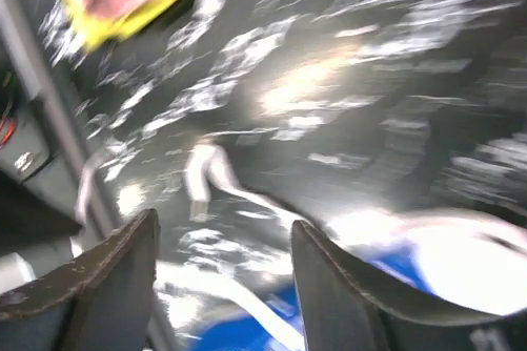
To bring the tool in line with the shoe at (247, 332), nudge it right.
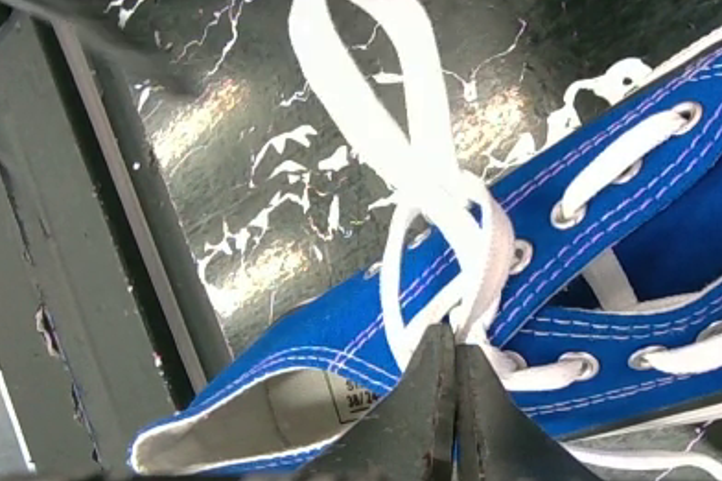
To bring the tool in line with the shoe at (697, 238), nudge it right.
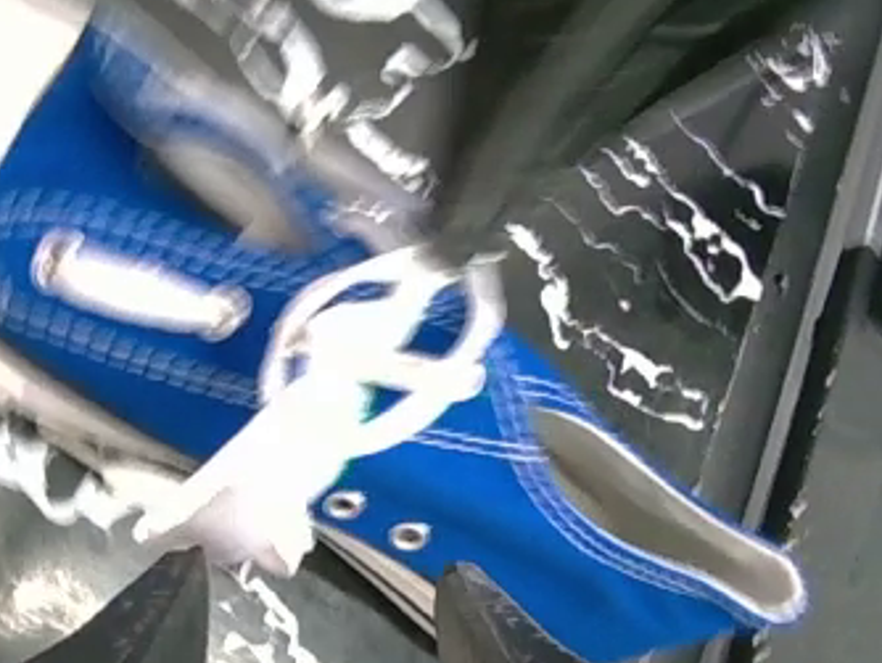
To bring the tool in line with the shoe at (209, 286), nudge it left.
